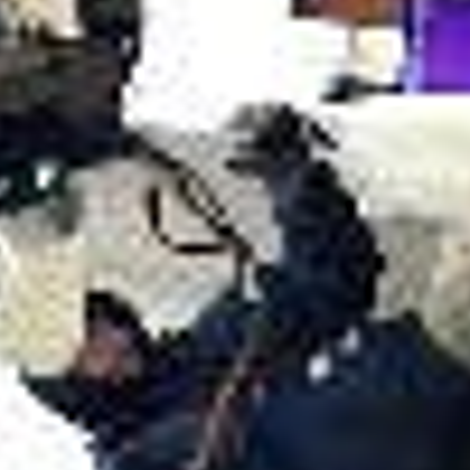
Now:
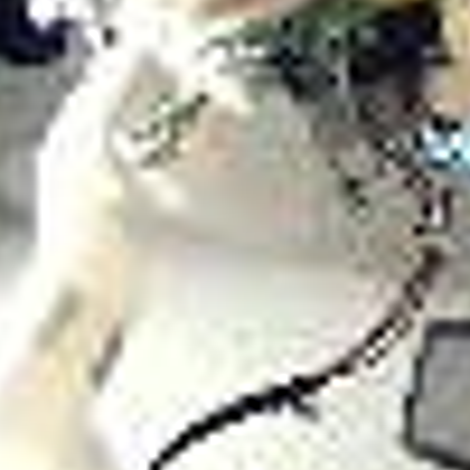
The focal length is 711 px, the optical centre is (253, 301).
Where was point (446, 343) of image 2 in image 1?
hidden
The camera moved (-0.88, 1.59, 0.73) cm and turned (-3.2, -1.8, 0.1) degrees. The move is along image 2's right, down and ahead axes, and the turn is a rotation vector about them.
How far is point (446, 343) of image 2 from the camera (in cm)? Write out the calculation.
In image 1: hidden, so can't triangulate
Depth by eye ~ 199.4 cm
